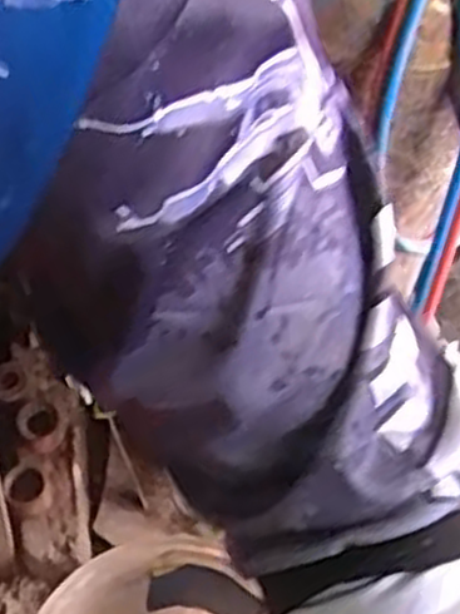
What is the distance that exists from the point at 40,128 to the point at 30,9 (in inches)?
1.19

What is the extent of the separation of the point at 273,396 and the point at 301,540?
0.060 m

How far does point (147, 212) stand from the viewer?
24.8cm

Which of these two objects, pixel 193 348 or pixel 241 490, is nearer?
pixel 193 348

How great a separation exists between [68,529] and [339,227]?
1.118 metres

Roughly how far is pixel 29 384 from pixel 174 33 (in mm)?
1228

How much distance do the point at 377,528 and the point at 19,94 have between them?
0.179m

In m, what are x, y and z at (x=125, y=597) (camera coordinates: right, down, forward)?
(-0.126, 0.353, 1.212)

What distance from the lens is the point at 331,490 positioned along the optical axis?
306 mm

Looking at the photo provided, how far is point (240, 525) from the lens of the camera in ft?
1.099

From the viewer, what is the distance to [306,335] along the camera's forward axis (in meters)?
0.292

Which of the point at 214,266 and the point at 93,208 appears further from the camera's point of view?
the point at 214,266

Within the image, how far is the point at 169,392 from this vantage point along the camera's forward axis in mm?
295

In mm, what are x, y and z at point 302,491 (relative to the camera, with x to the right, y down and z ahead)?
(23, 58, 311)

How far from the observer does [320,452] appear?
0.308 m

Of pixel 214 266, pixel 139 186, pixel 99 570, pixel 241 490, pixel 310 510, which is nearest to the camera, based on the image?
pixel 139 186

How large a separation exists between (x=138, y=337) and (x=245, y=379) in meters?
0.033

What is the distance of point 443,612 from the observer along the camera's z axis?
31.6 cm

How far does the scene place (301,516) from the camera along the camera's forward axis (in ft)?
1.026

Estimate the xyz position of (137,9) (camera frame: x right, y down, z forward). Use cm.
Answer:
(-2.0, -6.3, 21.3)

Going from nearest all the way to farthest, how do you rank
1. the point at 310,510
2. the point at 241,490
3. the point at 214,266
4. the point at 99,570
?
the point at 214,266 → the point at 310,510 → the point at 241,490 → the point at 99,570

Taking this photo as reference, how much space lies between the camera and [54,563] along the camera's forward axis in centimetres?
131.5

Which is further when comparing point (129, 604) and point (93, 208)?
point (129, 604)
